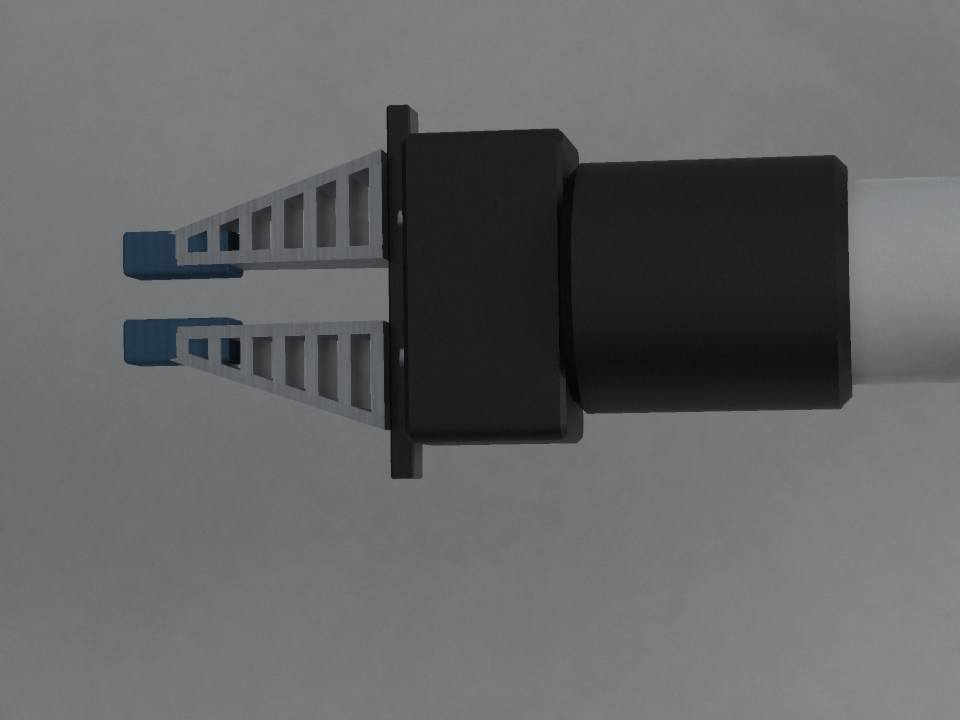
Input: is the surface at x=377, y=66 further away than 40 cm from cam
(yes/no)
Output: yes
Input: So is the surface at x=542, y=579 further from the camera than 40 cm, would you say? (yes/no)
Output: yes
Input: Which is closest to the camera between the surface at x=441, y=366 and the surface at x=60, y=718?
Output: the surface at x=441, y=366
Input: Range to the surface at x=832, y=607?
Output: around 82.9 cm
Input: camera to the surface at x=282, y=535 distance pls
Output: around 84.4 cm
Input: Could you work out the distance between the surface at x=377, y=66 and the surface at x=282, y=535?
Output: around 18.6 cm
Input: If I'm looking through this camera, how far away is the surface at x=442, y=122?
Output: around 92.5 cm
